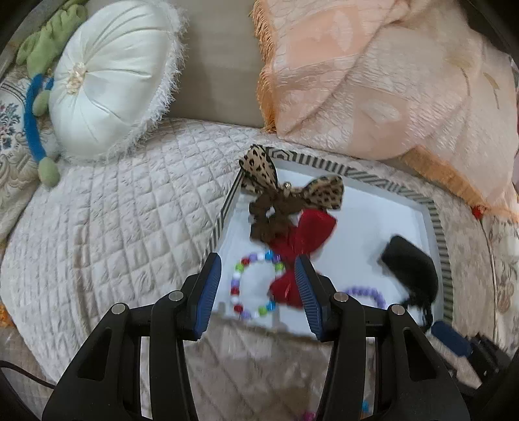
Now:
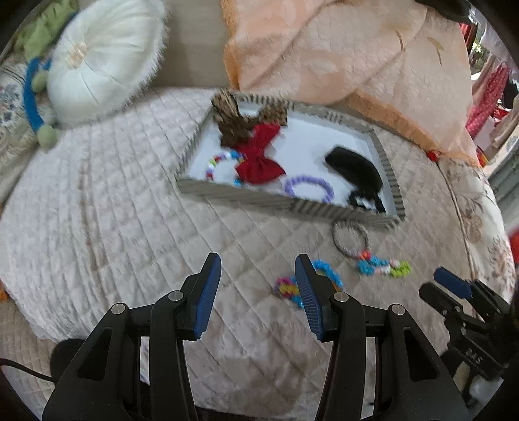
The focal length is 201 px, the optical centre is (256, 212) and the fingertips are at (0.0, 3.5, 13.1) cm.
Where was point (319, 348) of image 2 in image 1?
out of view
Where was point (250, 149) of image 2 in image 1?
[292, 249]
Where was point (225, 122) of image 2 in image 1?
[259, 197]
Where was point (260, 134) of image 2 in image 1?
[307, 229]
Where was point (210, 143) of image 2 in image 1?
[236, 229]
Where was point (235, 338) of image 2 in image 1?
out of view
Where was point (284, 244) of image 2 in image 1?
[318, 377]
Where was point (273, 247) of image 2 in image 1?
[305, 382]
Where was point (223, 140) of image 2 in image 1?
[255, 229]
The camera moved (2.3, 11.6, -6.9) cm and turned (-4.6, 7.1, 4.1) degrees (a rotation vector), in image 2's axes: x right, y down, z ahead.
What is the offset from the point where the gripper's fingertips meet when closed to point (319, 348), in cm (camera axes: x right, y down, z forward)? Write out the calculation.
In image 1: out of view, so can't triangulate
Estimated depth ≈ 17.3 cm
Right of the camera ≈ 6.8 cm
Down from the camera ≈ 14.8 cm
From the fingertips = (right, down, depth) - fingertips = (6.8, 14.8, 17.3) - (0.0, 3.5, 13.1) = (6.8, 11.3, 4.2) cm
Would closing now pinch that exact spot? no
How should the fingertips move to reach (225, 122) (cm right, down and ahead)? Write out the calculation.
In image 1: (259, 197)
Lens distortion: too large to triangulate
Estimated depth ≈ 29.9 cm
Right of the camera ≈ -5.0 cm
Down from the camera ≈ -14.6 cm
From the fingertips = (right, down, depth) - fingertips = (-5.0, -14.6, 29.9) - (0.0, 3.5, 13.1) = (-5.0, -18.1, 16.8) cm
Would closing now pinch that exact spot? no
